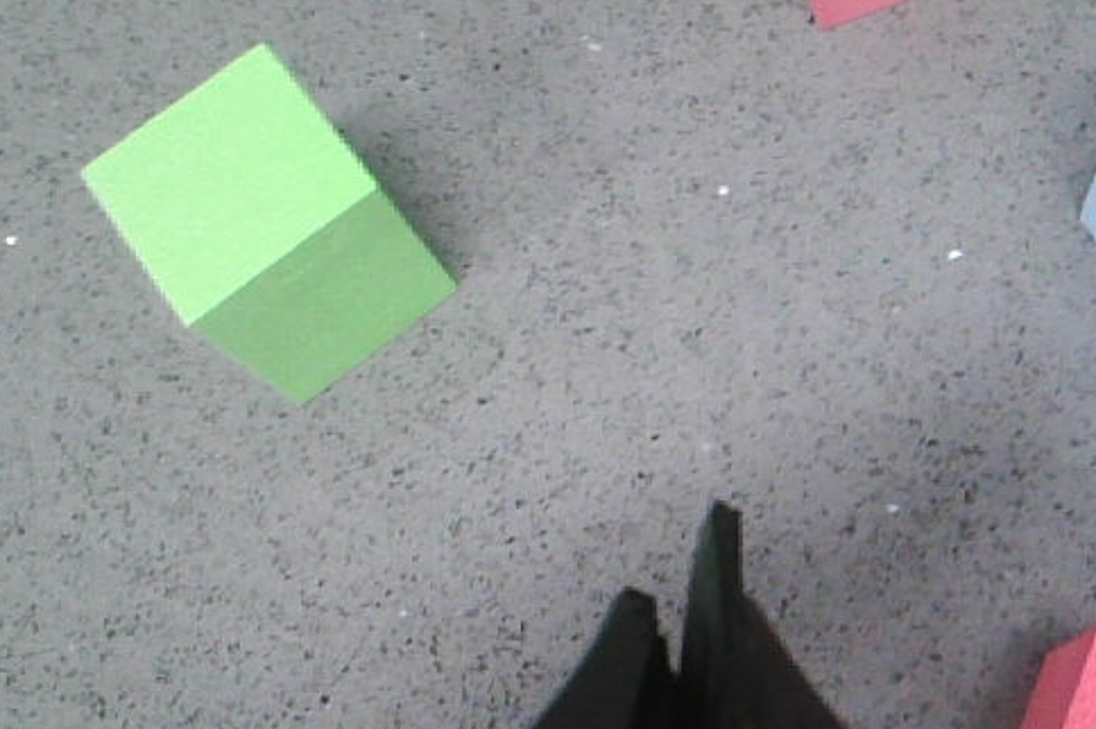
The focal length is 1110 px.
the green cube at (254, 218) est. width (m): 0.059
measured depth of the green cube at (254, 218) (m): 0.284
